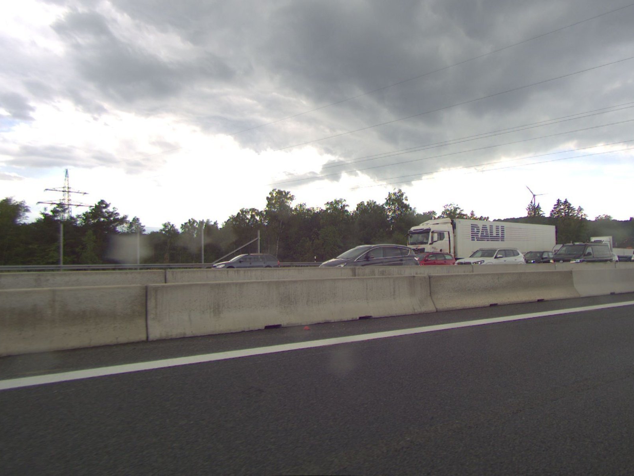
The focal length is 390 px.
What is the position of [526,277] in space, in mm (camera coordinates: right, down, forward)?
(5825, 1044, 10836)

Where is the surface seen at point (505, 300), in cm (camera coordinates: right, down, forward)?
(488, 154, 1005)

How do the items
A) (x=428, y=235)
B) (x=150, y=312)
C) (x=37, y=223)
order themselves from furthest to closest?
(x=37, y=223)
(x=428, y=235)
(x=150, y=312)

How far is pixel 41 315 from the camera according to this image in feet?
17.1

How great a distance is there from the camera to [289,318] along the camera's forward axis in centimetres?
698

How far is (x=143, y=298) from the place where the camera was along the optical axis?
5.93 metres

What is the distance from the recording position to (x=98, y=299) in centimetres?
561

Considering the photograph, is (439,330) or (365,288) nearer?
(439,330)

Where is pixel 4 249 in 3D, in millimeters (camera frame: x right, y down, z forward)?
(-43235, 1510, 54146)

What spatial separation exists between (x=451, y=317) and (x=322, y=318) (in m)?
2.61

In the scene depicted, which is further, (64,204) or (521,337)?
(64,204)

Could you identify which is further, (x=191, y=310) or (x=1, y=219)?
(x=1, y=219)

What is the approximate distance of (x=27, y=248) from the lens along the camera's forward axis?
56168mm

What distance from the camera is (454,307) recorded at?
9.07 m

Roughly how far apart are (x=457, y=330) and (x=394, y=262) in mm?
6997

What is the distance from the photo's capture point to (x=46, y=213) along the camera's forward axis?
55279mm

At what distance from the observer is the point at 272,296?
7.00 meters

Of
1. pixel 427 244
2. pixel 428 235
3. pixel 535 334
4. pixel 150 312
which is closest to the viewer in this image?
pixel 150 312

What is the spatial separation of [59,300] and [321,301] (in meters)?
4.19

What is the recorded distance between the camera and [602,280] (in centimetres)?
1290

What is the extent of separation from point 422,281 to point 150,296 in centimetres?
574

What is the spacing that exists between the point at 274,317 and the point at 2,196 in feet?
221

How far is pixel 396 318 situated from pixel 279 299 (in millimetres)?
2477
